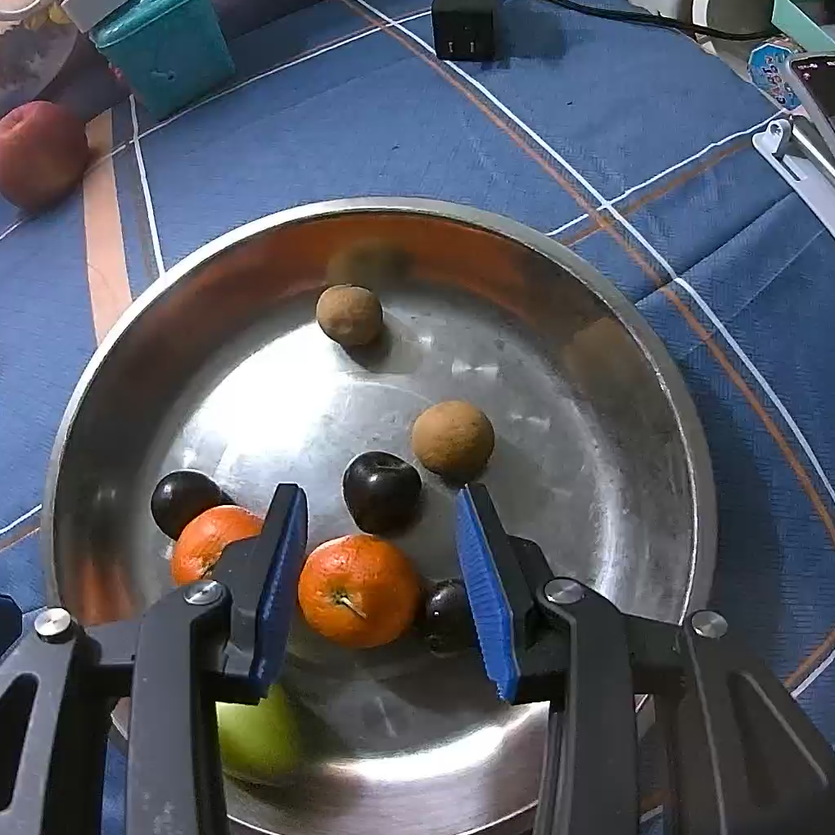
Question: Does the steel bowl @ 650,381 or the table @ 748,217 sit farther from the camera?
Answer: the table

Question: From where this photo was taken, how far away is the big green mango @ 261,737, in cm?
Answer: roughly 11.2 centimeters

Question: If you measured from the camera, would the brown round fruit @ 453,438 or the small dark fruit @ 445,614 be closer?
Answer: the small dark fruit

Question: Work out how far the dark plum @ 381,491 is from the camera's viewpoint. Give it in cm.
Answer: roughly 15.2 centimeters

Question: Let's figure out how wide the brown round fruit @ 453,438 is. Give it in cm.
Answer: roughly 2.8 centimeters

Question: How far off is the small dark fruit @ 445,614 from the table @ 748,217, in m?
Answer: roughly 0.226 meters

